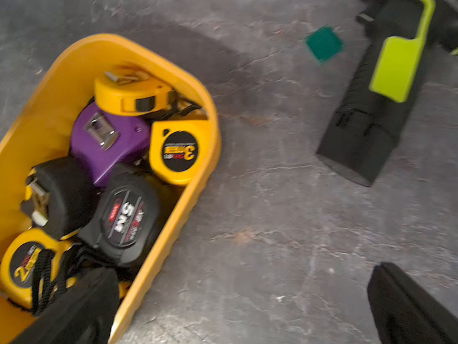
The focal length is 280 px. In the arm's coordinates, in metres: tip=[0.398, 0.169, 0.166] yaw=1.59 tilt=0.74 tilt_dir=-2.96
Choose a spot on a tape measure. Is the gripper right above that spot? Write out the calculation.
Tape measure: pixel (131, 93)
Where the gripper would land: (270, 245)
Error right in the image ≈ -0.116 m
Error up in the image ≈ 0.118 m
Image right, in the arm's axes = (cos(yaw), sin(yaw)) = (cos(1.59), sin(1.59)) = (-0.019, 1.000)
Image up, in the arm's axes = (-sin(yaw), cos(yaw)) = (-1.000, -0.019)
Move = error right × image right + error up × image up = -0.116 × (-0.019, 1.000) + 0.118 × (-1.000, -0.019) = (-0.116, -0.118) m
New position = tip + move = (0.398, 0.169) + (-0.116, -0.118) = (0.282, 0.051) m
Distance to move = √((-0.116)² + (-0.118)²) = 0.165 m
Lined up (within 0.02 m)? 0.165 ≥ 0.02, so no
